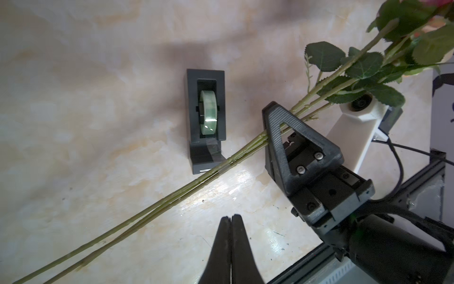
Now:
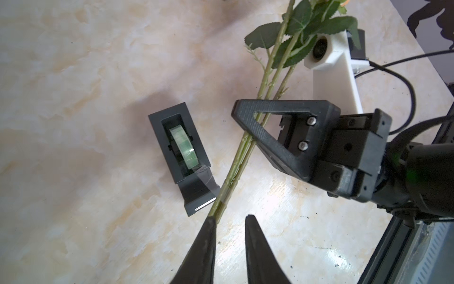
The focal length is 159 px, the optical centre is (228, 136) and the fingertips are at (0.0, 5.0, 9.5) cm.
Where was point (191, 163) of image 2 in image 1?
[208, 130]
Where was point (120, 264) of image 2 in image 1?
[114, 187]
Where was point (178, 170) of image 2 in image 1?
[198, 132]
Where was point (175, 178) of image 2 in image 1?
[192, 138]
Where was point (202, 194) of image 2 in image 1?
[207, 160]
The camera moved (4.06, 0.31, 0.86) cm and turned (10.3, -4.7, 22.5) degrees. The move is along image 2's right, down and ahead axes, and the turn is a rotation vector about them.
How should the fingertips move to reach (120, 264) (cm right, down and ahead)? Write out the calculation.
In image 1: (114, 187)
Lens distortion: small
Without the rotation = (114, 187) rotated by (-10.3, 4.7, -22.5) degrees = (157, 257)
Disparity in x = 157 − 120 = 37 px
Pixels from centre = 157 − 228 = -71 px
Depth = (focal length × move right − pixels from centre × move ahead) / disparity = (159 × 4.06 − (-71) × 0.86) / 37 = (645.54 − (-61.06)) / 37 = 706.6 / 37 = 19.1 cm
Right of the camera ≈ -13.1 cm
Down from the camera ≈ 14.5 cm
From the fingertips = (right, down, depth) − fingertips = (-13.1, 14.5, 19.1) − (0.0, 5.0, 9.5) = (-13.1, 9.5, 9.6) cm
Between the fingers? no
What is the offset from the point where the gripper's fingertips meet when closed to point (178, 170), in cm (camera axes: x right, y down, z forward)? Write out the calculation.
In image 1: (198, 132)
Lens distortion: small
Without the rotation = (198, 132) rotated by (-10.3, 4.7, -22.5) degrees = (217, 169)
Disparity in x = 217 − 178 = 39 px
Pixels from centre = 217 − 228 = -11 px
Depth = (focal length × move right − pixels from centre × move ahead) / disparity = (159 × 4.06 − (-11) × 0.86) / 39 = (645.54 − (-9.46)) / 39 = 655 / 39 = 16.8 cm
Right of the camera ≈ -5.3 cm
Down from the camera ≈ 3.3 cm
From the fingertips = (right, down, depth) − fingertips = (-5.3, 3.3, 16.8) − (0.0, 5.0, 9.5) = (-5.3, -1.7, 7.3) cm
Between the fingers? no
